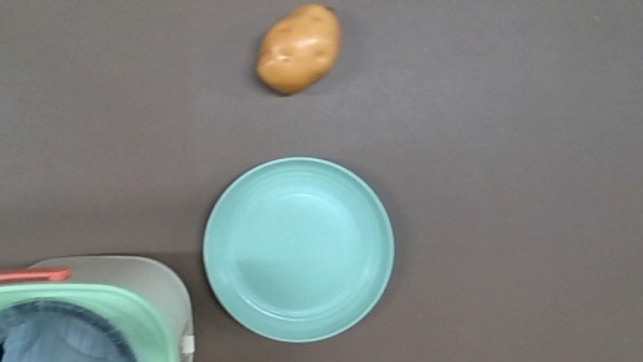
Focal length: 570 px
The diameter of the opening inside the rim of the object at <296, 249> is 0.186 m.
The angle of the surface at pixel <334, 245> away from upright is 88 degrees.
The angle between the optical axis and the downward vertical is 6 degrees.
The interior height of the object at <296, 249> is 0.017 m.
